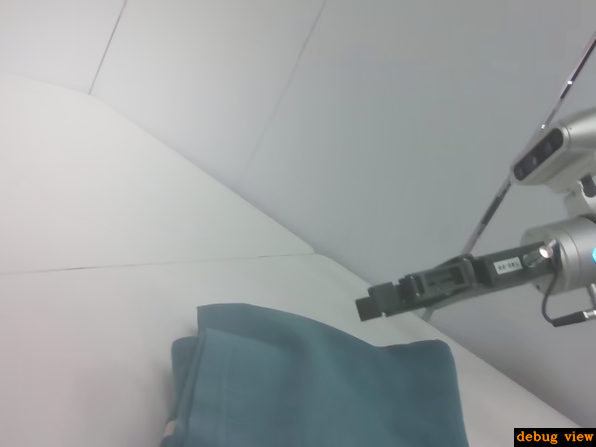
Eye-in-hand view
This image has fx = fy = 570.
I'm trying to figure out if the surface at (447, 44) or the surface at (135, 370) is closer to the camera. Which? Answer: the surface at (135, 370)
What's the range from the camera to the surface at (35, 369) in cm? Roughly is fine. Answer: 34 centimeters
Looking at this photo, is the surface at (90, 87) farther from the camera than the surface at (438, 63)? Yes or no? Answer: yes
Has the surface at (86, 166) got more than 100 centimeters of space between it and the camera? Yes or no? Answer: no
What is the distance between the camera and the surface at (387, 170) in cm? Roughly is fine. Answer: 86 centimeters
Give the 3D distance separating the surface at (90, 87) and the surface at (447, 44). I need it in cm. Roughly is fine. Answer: 69 centimeters
